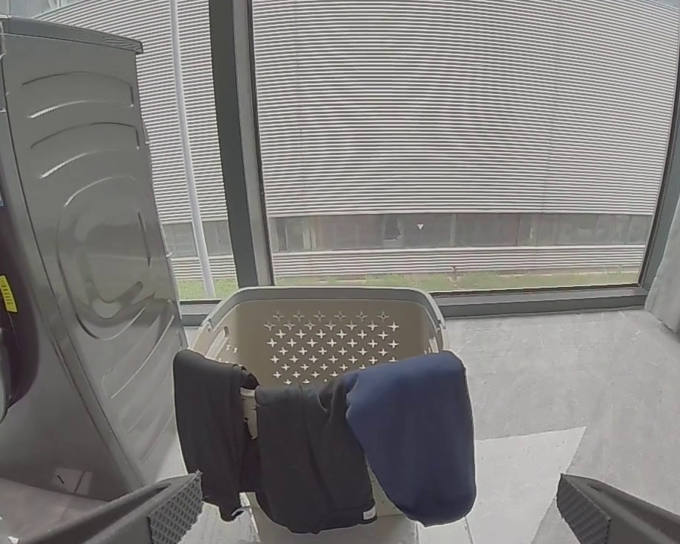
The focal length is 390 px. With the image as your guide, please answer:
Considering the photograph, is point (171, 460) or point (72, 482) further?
point (171, 460)

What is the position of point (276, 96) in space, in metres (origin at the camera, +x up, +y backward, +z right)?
(0.509, -1.072, -0.187)

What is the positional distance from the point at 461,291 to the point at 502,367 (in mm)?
376

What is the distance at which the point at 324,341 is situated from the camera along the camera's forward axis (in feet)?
2.458

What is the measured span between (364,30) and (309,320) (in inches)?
32.54

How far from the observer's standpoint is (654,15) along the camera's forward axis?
905mm

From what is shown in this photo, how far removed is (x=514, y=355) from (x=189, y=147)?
1136 millimetres

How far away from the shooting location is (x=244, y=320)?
0.718m

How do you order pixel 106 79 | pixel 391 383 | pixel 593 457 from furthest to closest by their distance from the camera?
pixel 593 457 → pixel 106 79 → pixel 391 383

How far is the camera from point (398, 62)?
1.029 metres

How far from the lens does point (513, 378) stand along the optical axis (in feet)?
3.113

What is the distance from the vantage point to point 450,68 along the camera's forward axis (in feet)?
3.380

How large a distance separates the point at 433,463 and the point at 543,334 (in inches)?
33.31

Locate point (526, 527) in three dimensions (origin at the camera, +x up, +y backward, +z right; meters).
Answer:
(-0.456, -0.564, 0.326)

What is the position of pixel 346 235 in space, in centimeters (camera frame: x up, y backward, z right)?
(11.8, -124.2, 2.0)

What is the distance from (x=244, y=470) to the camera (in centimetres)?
50.6

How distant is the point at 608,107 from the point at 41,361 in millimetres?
1580

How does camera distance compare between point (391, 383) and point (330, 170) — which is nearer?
point (391, 383)

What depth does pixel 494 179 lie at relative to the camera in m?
1.160

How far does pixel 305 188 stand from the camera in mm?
1181

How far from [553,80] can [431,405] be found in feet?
3.597

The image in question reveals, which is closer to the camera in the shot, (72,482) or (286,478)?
(286,478)

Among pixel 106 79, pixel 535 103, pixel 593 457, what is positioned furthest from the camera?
pixel 535 103
